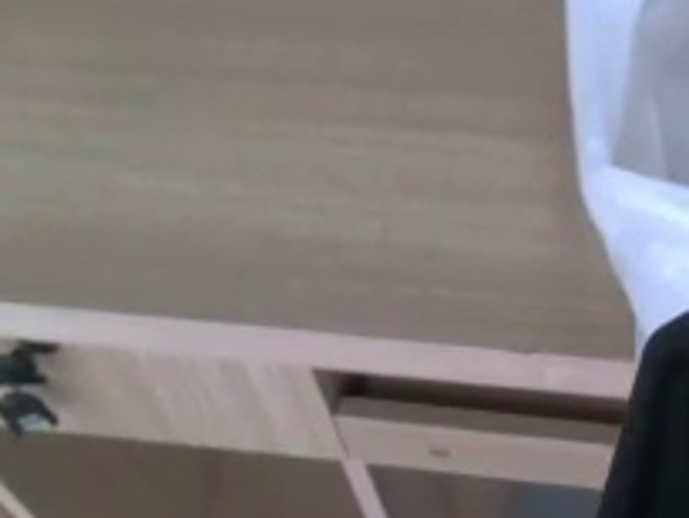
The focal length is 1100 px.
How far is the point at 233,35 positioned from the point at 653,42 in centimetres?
24.0

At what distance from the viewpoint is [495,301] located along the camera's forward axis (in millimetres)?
529

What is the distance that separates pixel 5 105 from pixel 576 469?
0.364m

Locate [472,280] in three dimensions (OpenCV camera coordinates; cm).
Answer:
(6.1, 1.0, 53.9)

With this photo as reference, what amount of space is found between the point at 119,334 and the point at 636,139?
261mm

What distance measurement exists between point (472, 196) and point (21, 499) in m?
0.459

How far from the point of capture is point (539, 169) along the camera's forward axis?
581mm

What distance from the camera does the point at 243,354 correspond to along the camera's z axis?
55.9 cm

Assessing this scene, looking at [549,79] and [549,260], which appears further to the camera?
[549,79]

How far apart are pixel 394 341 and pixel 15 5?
0.346 meters

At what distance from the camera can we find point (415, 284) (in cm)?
54.3

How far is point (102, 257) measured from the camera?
588 millimetres

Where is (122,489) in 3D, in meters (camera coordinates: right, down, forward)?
(-0.179, 0.194, 0.992)

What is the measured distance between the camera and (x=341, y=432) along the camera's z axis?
633mm

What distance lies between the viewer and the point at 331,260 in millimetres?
562

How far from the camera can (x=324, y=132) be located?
622 mm

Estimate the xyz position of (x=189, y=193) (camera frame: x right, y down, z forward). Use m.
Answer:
(-0.073, -0.031, 0.608)

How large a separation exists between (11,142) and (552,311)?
306 millimetres

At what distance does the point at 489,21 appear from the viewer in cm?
66.3
